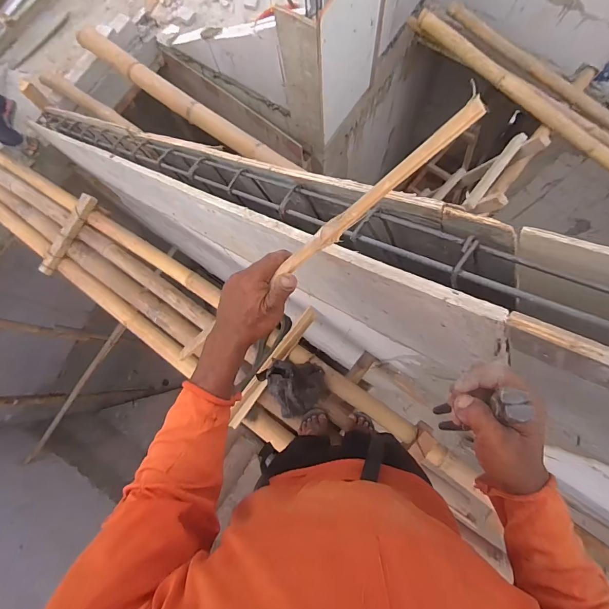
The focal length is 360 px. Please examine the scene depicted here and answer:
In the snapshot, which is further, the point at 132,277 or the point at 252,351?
the point at 132,277

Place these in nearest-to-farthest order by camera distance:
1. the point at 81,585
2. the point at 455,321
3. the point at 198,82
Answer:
the point at 81,585, the point at 455,321, the point at 198,82

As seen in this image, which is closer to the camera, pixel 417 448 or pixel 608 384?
pixel 608 384

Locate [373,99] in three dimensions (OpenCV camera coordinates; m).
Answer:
(0.405, -1.211, 2.151)

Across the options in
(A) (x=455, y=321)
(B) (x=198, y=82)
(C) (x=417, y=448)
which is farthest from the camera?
(B) (x=198, y=82)

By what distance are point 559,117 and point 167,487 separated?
2015 mm

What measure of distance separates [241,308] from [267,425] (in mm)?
1031

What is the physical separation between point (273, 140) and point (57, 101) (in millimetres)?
1055

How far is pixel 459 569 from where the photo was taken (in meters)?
0.262

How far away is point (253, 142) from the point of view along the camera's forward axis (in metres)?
1.627

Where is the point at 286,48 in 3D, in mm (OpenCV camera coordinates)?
(-71, -993, 1411)

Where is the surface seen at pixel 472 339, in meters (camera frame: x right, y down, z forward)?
(0.219, 0.045, 0.475)

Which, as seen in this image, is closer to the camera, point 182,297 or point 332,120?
point 182,297

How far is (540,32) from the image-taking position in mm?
1659

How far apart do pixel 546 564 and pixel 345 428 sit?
37.99 inches

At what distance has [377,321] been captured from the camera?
0.747 metres

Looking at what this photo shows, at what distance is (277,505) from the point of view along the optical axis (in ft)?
1.138

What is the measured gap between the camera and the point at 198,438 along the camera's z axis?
38.9 cm

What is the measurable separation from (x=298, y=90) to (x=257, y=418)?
1.369m

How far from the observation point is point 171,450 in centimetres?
38.0

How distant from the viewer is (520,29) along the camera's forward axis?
169.3 centimetres

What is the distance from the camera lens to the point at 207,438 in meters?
0.396

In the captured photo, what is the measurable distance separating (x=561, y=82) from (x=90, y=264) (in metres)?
2.237
